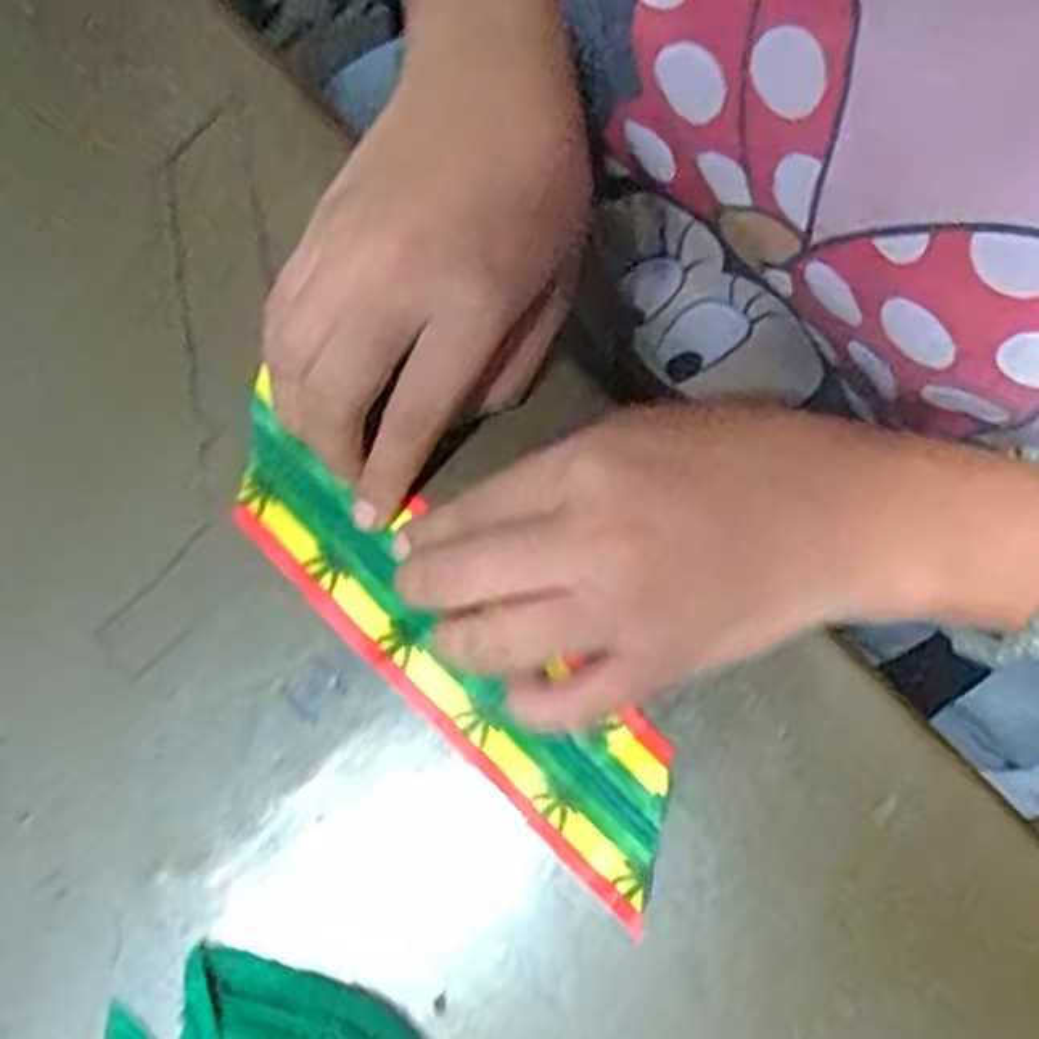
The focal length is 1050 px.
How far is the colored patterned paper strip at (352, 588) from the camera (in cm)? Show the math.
Edge pixels: (249, 410), (660, 835)
Physical size ~ 17.9 cm
Size in the image = sqrt((660 - 249)**2 + (835 - 410)**2) = 591 px
Distance from the camera = focal length * physical size / size in the image = 1050 * 17.9 / 591 = 31.8 cm
